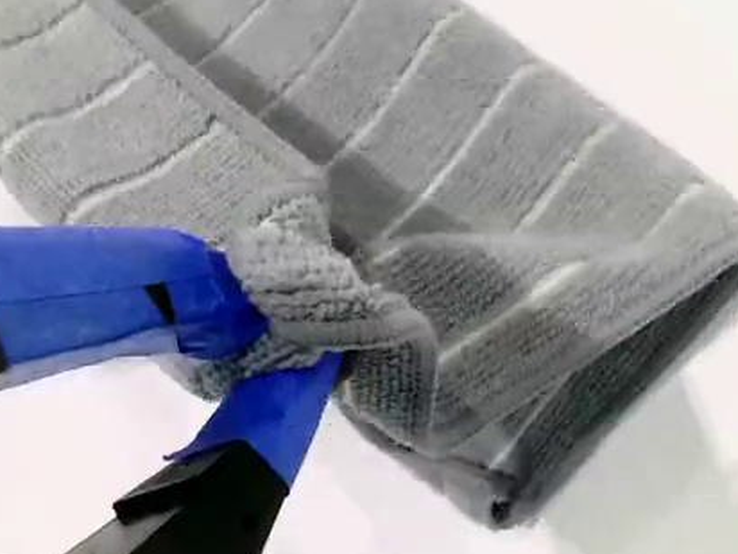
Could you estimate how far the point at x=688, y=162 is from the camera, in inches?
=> 7 inches from the camera.
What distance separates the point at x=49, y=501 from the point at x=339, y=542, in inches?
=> 6 inches or so.
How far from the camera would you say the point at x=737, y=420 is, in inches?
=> 7 inches or so.
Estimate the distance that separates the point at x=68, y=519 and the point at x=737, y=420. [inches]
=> Approximately 11 inches.
